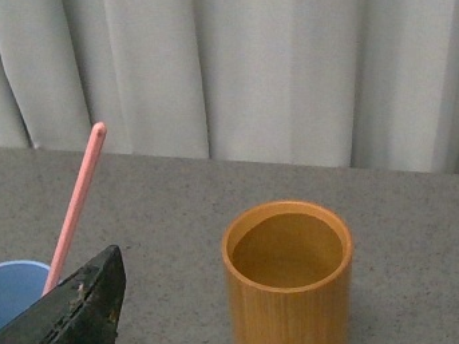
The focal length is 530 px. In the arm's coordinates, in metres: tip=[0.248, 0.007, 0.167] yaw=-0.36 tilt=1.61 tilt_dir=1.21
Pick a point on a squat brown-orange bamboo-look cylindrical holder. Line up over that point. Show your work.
Squat brown-orange bamboo-look cylindrical holder: at (285, 309)
Where the gripper would land: below the image
Gap right in the image ≈ -0.016 m
Gap up in the image ≈ 0.149 m
Image right, in the arm's axes = (cos(yaw), sin(yaw)) = (cos(-0.36), sin(-0.36)) = (0.936, -0.352)
Image up, in the arm's axes = (-sin(yaw), cos(yaw)) = (0.352, 0.936)
Move = gap right × image right + gap up × image up = -0.016 × (0.936, -0.352) + 0.149 × (0.352, 0.936) = (0.037, 0.145) m
Goal = tip + move = (0.248, 0.007) + (0.037, 0.145) = (0.285, 0.152) m
Length of the move = √(0.037² + 0.145²) = 0.150 m
Already lined up (within 0.02 m)? 0.150 ≥ 0.02, so no
